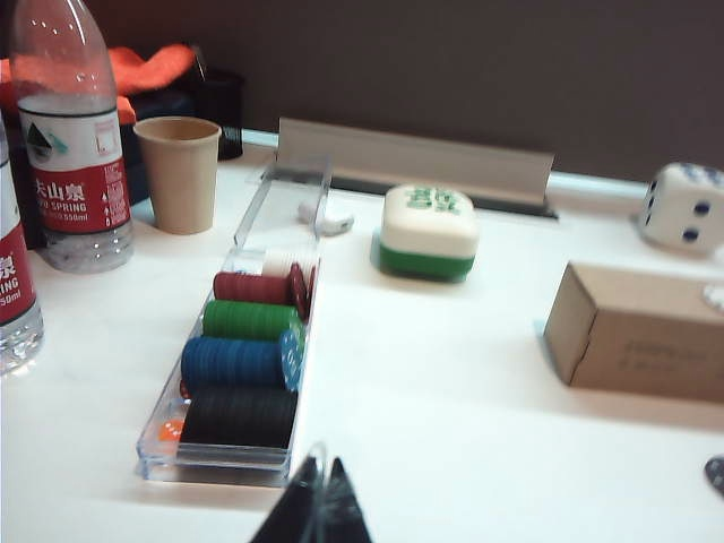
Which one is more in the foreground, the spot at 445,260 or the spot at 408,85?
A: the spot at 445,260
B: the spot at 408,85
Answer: A: the spot at 445,260
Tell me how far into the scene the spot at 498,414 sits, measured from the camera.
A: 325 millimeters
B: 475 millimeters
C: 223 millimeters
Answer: A: 325 millimeters
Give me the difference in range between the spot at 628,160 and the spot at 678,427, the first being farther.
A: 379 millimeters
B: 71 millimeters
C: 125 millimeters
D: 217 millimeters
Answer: A: 379 millimeters
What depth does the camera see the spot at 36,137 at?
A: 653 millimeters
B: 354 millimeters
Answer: B: 354 millimeters
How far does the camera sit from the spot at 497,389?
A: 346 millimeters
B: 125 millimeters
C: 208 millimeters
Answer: A: 346 millimeters
